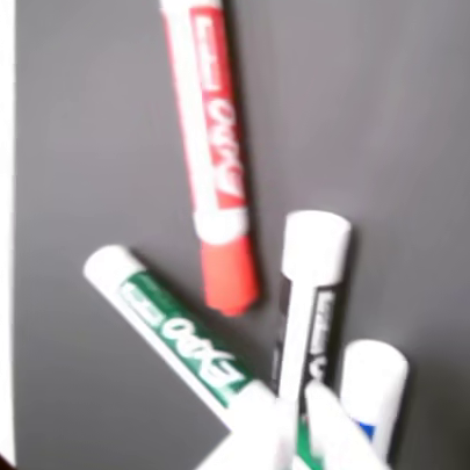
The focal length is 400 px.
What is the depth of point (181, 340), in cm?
15.5
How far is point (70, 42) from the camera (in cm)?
18.4
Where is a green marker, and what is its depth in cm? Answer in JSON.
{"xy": [165, 330], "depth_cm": 15.9}
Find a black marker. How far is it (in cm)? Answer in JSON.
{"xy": [308, 310], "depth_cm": 13.7}
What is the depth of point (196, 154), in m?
0.145
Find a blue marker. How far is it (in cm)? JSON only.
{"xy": [373, 390], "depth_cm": 13.2}
